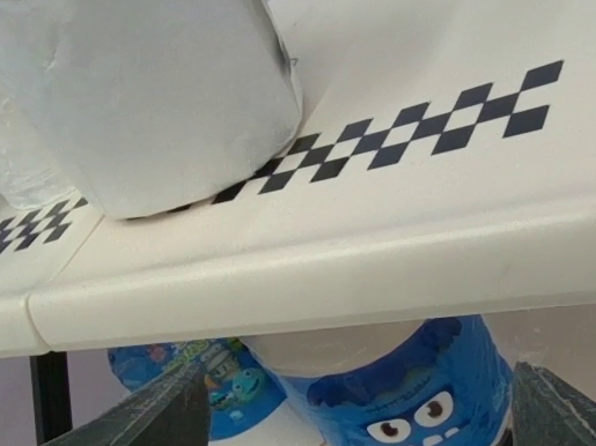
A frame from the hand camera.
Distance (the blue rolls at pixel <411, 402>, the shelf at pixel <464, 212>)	0.170 metres.
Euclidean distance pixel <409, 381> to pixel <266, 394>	0.111 metres.
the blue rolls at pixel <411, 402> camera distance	0.343 metres.
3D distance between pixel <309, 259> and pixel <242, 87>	0.088 metres.
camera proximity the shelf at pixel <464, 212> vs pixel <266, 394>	The shelf at pixel <464, 212>.
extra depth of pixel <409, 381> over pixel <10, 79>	0.060 metres.
